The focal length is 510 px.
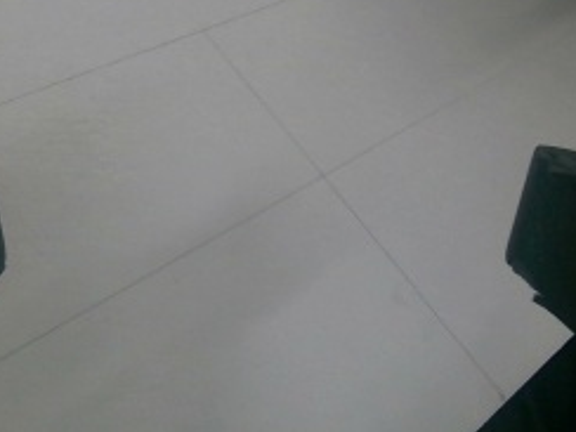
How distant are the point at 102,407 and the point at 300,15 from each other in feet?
0.675

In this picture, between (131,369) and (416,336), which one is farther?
(416,336)

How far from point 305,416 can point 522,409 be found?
0.083 meters

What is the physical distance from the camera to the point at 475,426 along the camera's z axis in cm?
19.1

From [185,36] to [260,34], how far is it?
0.038 meters

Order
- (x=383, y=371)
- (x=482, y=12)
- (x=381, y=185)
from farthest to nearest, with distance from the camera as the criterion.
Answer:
1. (x=482, y=12)
2. (x=381, y=185)
3. (x=383, y=371)

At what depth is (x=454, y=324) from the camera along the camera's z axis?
0.680ft

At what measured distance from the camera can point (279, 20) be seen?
25.8cm

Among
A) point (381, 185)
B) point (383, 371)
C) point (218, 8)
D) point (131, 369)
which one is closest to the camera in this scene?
point (131, 369)

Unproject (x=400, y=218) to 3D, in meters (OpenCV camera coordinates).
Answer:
(0.046, 0.001, 0.223)

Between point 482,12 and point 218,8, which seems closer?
point 218,8

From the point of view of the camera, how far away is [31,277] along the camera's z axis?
167 mm

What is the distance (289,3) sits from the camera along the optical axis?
26.5cm

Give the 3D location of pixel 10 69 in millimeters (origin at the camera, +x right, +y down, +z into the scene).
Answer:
(-117, -62, 201)

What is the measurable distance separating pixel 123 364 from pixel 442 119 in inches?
7.26

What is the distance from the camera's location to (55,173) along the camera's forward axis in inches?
7.35

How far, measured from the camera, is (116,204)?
18.8 cm

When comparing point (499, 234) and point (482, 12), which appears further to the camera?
point (482, 12)

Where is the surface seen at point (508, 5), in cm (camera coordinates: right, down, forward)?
(12.6, -12.2, 31.3)

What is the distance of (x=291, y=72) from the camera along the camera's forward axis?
244 mm

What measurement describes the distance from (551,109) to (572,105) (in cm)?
1.5

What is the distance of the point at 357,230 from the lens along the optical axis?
0.703 ft

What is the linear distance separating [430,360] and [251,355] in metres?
0.068
